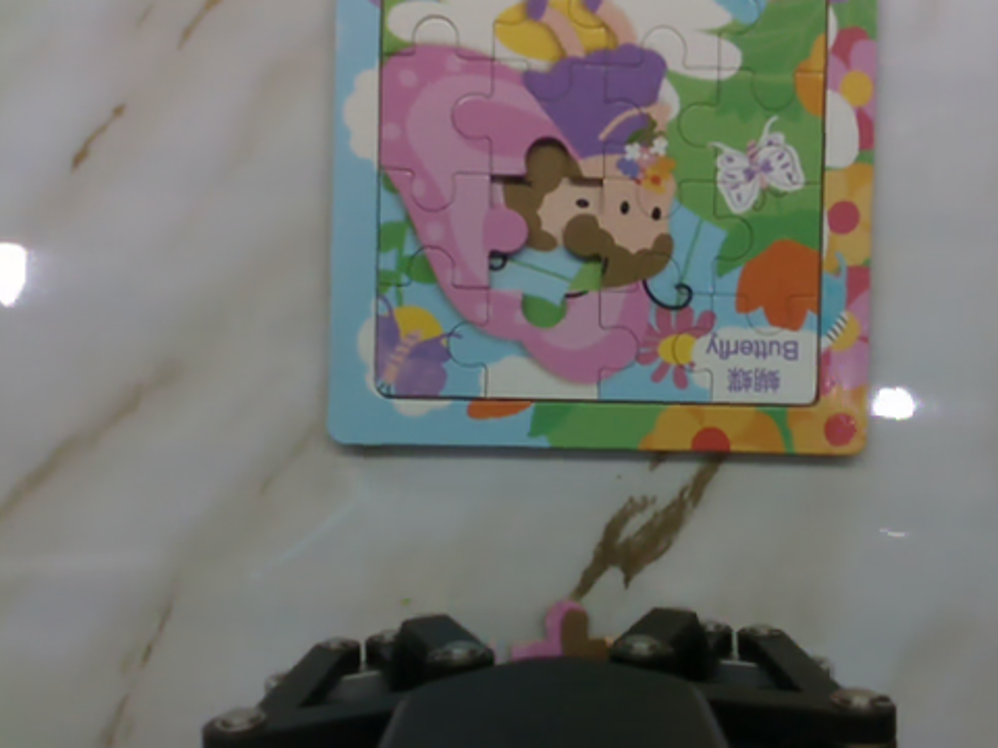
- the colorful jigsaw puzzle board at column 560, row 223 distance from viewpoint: 25.8 cm
